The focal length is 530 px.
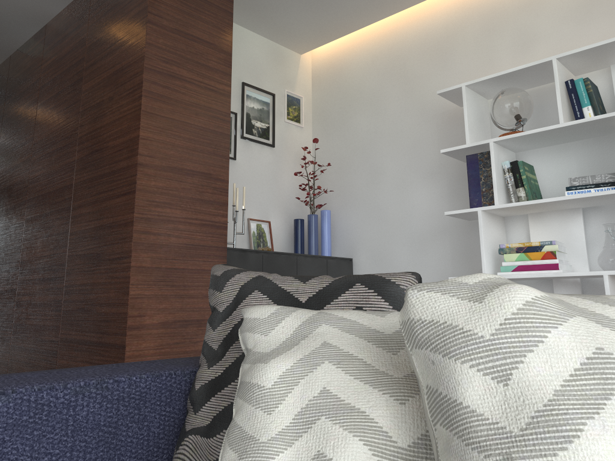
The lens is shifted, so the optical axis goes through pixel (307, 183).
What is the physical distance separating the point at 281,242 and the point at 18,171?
6.15 feet

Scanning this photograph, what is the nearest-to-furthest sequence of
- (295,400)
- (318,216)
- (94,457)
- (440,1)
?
(295,400) → (94,457) → (440,1) → (318,216)

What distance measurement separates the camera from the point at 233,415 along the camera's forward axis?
0.69 metres

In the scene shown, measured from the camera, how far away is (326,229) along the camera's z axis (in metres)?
3.77

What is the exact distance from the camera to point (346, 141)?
12.9ft

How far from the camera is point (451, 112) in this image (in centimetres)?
337

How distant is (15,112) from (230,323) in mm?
3661

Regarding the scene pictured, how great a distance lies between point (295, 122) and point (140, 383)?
3302 mm

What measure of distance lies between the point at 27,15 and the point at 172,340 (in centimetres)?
254

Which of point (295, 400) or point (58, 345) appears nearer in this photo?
point (295, 400)

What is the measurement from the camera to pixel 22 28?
3810 mm

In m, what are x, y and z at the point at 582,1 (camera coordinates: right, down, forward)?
(1.51, -1.00, 2.92)

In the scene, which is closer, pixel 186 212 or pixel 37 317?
pixel 186 212

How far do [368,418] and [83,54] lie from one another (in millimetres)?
3148

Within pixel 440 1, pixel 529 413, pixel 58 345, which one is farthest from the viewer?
pixel 440 1

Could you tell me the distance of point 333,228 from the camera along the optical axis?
12.8 ft

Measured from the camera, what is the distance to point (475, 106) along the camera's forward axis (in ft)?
10.0

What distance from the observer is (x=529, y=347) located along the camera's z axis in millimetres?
506

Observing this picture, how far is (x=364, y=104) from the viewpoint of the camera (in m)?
3.87

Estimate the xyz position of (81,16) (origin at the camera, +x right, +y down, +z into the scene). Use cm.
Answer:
(-141, -104, 331)

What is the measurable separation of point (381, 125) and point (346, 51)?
2.39ft

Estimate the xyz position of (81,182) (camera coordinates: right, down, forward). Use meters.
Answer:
(-1.25, 0.00, 2.93)
